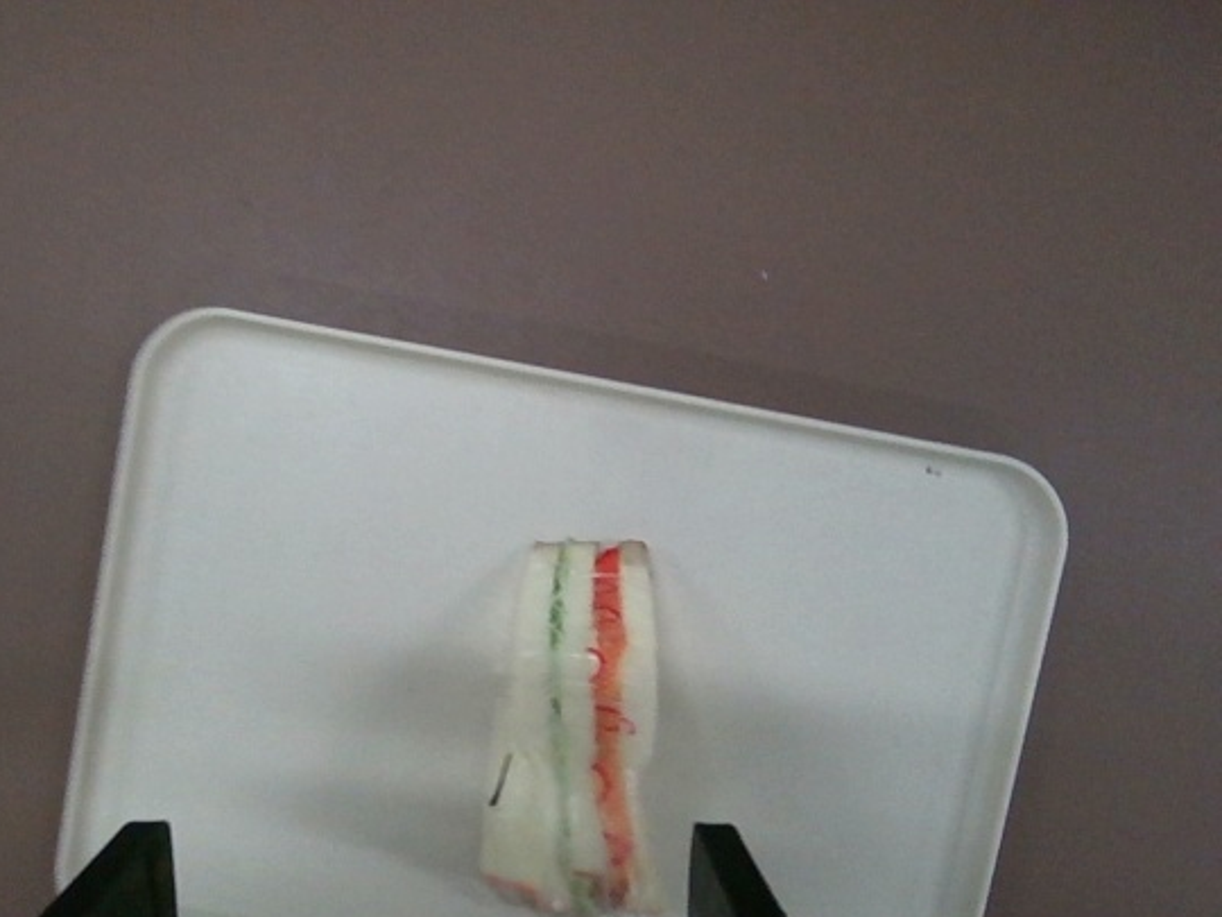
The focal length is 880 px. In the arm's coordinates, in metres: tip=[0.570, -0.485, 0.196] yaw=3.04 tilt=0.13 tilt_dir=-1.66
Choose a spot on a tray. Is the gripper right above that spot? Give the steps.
Tray: at (297, 564)
Spot straight below the gripper: (472, 665)
Gap right in the image ≈ -0.071 m
Gap up in the image ≈ 0.041 m
Image right, in the arm's axes = (cos(yaw), sin(yaw)) = (cos(3.04), sin(3.04)) = (-0.995, 0.101)
Image up, in the arm's axes = (-sin(yaw), cos(yaw)) = (-0.101, -0.995)
Move = gap right * image right + gap up * image up = -0.071 * (-0.995, 0.101) + 0.041 * (-0.101, -0.995) = (0.067, -0.048) m
New position = tip + move = (0.570, -0.485) + (0.067, -0.048) = (0.637, -0.533) m
Distance to move = sqrt(0.067^2 + (-0.048)^2) = 0.082 m
Lined up (within 0.02 m)? 0.082 >= 0.02, so no
